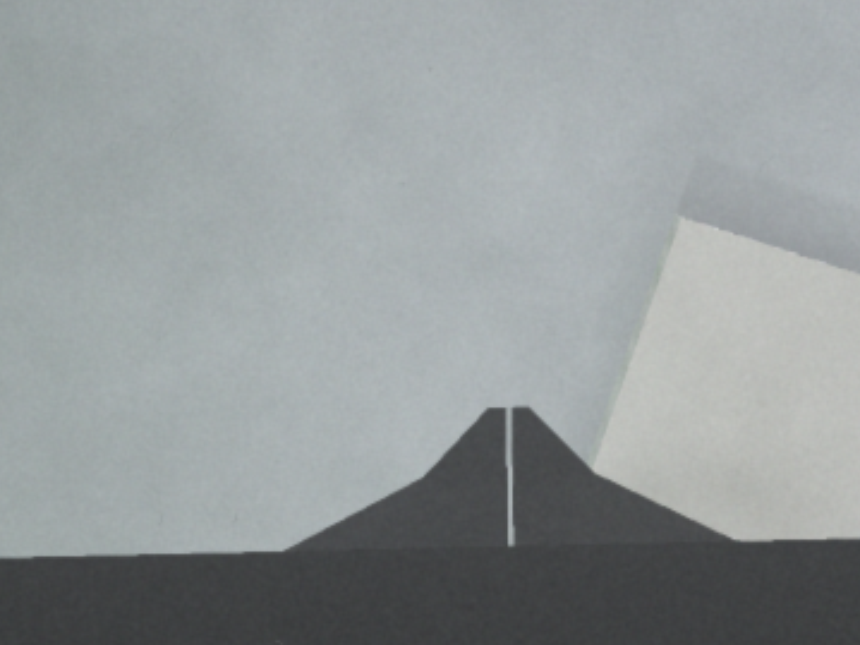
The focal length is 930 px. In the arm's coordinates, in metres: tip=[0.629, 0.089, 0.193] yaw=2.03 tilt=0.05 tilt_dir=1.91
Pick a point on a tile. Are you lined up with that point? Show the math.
Tile: pixel (765, 387)
Spot straight below the gripper: (489, 321)
Offset right in the picture ≈ 0.078 m
Offset up in the picture ≈ -0.020 m
Picture right, in the arm's axes = (cos(yaw), sin(yaw)) = (cos(2.03), sin(2.03)) = (-0.443, 0.896)
Picture up, in the arm's axes = (-sin(yaw), cos(yaw)) = (-0.896, -0.443)
Move = offset right × picture right + offset up × picture up = 0.078 × (-0.443, 0.896) + (-0.020) × (-0.896, -0.443) = (-0.017, 0.079) m
Target = tip + move = (0.629, 0.089) + (-0.017, 0.079) = (0.612, 0.168) m
Distance to move = √((-0.017)² + 0.079²) = 0.081 m
Lined up (within 0.02 m)? 0.081 ≥ 0.02, so no
